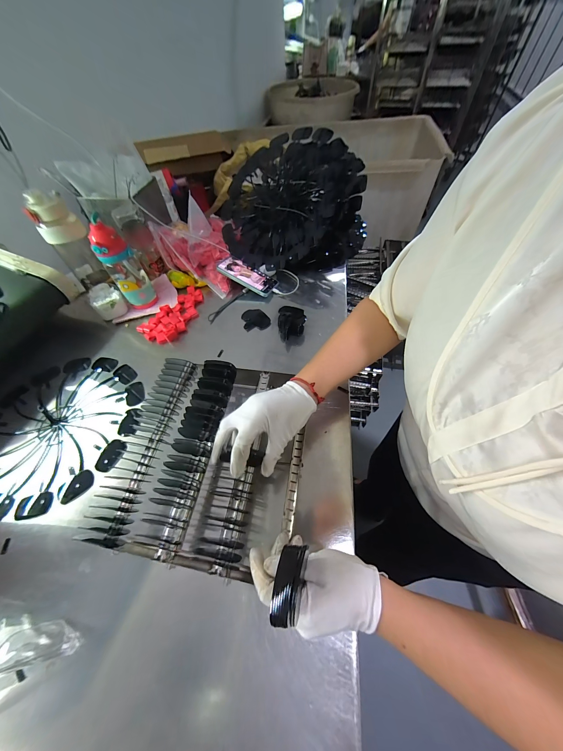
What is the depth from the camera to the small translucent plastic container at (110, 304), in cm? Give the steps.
Edge pixels: (95, 285), (119, 317)
Physical span parallel to the image plane ≈ 10.5 cm
Span in the image = sqrt((119 - 95)^2 + (317 - 285)^2) = 40 px
Focal length ≈ 250 px
Depth = focal length * physical span / span in the image = 250 * 10.5 / 40 = 65.6 cm
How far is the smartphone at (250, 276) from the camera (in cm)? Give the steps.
Edge pixels: (220, 262), (272, 290)
Physical span parallel to the image plane ≈ 16.2 cm
Span in the image = sqrt((272 - 220)^2 + (290 - 262)^2) = 59 px
Depth = focal length * physical span / span in the image = 250 * 16.2 / 59 = 68.6 cm
